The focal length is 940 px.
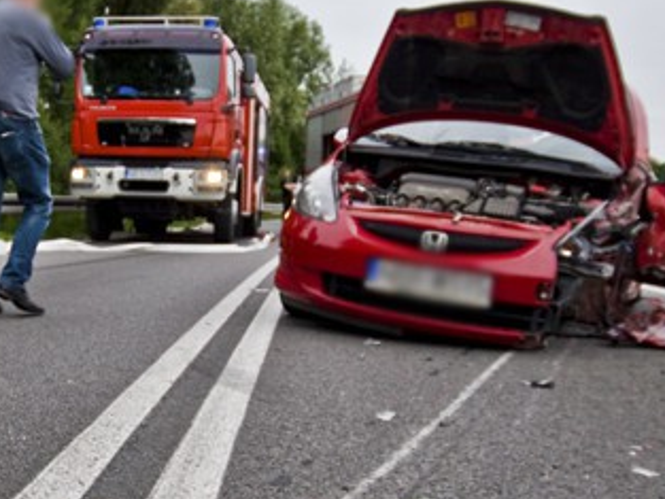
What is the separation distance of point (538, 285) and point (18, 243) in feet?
9.75

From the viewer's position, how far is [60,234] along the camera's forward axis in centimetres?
1577

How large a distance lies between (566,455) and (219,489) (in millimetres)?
1174

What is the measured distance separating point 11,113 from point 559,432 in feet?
12.1

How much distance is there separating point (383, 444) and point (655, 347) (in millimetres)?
3009

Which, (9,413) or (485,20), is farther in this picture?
(485,20)

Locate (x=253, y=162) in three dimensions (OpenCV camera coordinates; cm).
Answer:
(-146, -157, 1697)

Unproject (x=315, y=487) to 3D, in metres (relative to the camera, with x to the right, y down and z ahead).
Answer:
(-0.05, 0.63, 2.50)

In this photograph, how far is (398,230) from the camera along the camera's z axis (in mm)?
5114

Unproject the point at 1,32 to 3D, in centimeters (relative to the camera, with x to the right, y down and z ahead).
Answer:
(-201, -132, 549)

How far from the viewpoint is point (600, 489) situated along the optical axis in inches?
106

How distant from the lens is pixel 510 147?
249 inches

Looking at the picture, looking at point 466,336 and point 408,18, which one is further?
point 408,18

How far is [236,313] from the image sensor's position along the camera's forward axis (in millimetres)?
5855

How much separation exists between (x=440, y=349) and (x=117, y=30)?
33.1 ft

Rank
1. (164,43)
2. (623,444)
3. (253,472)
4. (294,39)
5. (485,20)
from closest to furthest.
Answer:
(253,472)
(623,444)
(485,20)
(164,43)
(294,39)

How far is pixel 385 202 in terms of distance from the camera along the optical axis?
5685 millimetres

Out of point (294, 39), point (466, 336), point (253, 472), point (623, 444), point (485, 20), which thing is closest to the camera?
point (253, 472)

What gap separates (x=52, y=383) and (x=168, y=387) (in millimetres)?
454

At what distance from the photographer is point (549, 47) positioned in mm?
6139

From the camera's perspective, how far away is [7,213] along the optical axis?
16452mm

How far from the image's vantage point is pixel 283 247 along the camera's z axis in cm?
559

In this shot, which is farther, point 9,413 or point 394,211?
point 394,211
